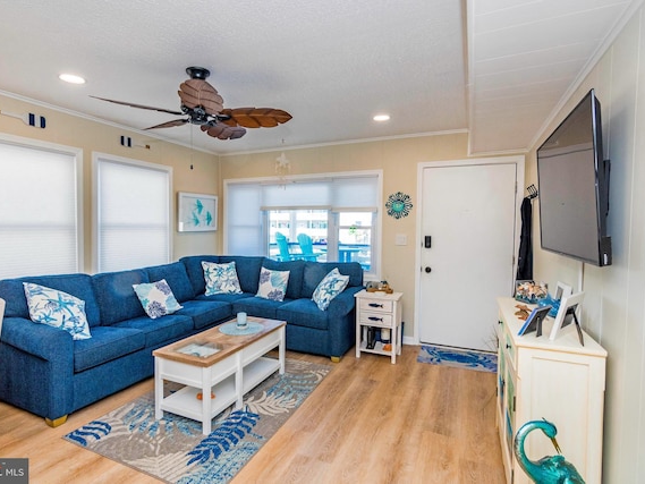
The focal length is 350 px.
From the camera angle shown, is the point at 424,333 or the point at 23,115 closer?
the point at 23,115

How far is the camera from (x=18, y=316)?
2584mm

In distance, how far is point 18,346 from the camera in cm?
237

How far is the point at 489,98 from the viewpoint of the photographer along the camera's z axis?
2.17 m

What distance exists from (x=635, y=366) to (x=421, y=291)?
2851mm

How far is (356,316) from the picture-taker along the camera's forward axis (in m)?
3.73

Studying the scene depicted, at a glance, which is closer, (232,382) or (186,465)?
(186,465)

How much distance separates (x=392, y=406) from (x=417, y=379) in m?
0.60

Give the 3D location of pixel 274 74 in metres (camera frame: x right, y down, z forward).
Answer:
(-0.35, -1.23, 2.53)

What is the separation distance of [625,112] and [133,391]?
11.8 ft

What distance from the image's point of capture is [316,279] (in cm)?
428

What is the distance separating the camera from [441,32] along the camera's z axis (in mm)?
1990

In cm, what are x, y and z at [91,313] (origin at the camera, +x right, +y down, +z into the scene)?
(-206, 64, 302)

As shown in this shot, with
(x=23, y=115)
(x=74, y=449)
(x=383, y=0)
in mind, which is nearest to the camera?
(x=383, y=0)

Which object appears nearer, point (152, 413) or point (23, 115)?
point (152, 413)

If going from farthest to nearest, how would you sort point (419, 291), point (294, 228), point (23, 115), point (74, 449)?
point (294, 228)
point (419, 291)
point (23, 115)
point (74, 449)

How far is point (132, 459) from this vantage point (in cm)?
201

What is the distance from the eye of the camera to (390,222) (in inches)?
167

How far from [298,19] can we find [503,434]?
2605 millimetres

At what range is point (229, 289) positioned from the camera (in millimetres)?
4506

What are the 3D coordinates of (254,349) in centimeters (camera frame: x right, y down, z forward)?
(-56, 89, 283)

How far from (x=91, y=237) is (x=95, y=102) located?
4.40ft

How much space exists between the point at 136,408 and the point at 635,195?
320 centimetres
